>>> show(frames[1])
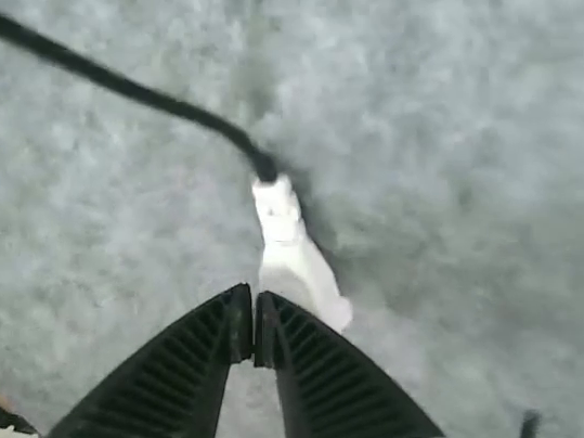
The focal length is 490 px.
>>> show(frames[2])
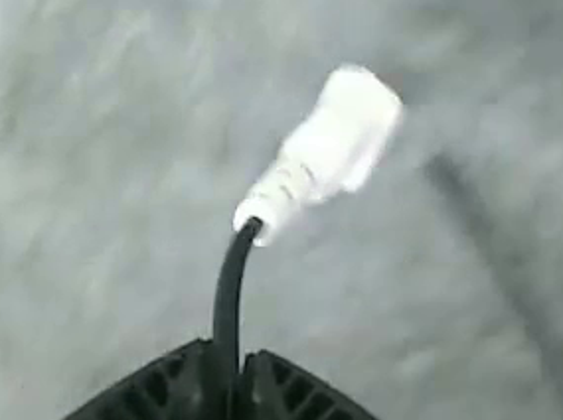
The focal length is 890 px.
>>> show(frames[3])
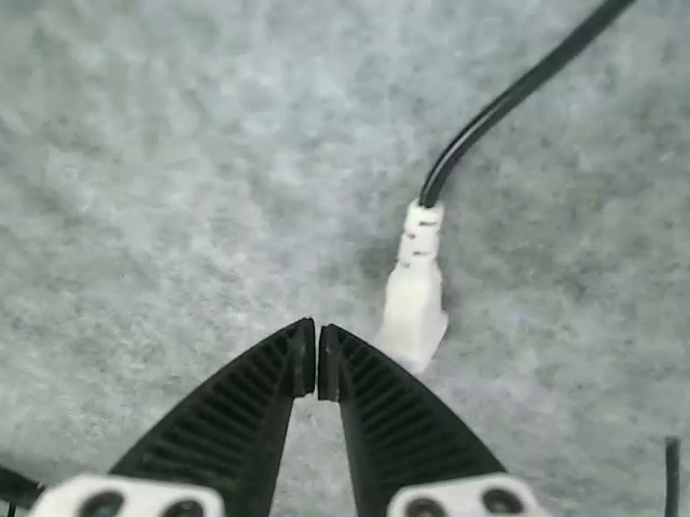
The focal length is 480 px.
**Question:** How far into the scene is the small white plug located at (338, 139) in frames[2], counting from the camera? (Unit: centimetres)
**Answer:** 20.0

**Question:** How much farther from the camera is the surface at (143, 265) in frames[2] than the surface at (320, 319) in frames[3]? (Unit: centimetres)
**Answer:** 7.5

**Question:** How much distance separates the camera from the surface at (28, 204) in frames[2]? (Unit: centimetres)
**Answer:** 21.2

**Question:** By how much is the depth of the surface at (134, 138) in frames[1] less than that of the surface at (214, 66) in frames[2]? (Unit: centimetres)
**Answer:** 8.5

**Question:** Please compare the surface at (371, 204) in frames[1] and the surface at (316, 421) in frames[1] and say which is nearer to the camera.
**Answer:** surface at (316, 421) in frames[1]

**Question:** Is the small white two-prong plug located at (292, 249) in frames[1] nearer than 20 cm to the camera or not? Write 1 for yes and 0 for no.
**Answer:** 1

